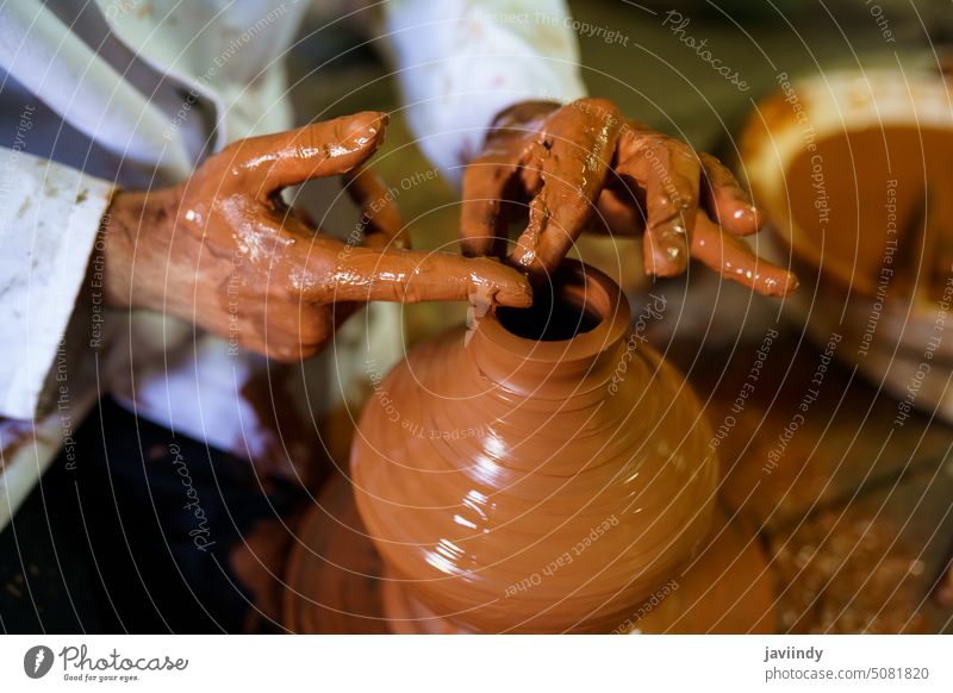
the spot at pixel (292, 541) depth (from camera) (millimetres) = 554
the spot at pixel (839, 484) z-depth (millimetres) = 584
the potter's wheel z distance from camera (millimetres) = 526
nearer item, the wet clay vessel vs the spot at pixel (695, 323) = wet clay vessel
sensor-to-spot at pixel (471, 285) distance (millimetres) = 416
